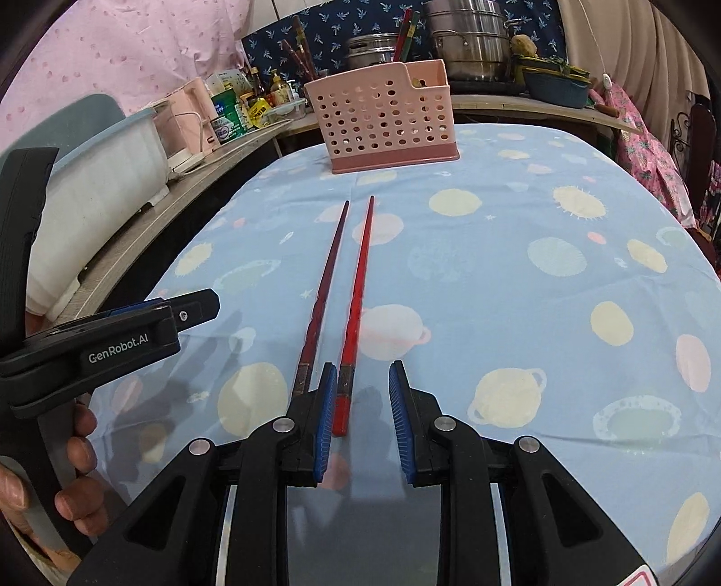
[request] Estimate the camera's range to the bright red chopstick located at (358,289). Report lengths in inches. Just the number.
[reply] 7.7
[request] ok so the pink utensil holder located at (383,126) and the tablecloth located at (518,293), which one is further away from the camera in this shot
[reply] pink utensil holder
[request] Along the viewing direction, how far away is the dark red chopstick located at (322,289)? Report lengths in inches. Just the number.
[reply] 8.1
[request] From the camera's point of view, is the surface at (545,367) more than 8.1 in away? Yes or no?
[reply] no
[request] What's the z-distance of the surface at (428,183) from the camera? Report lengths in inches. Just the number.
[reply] 11.3
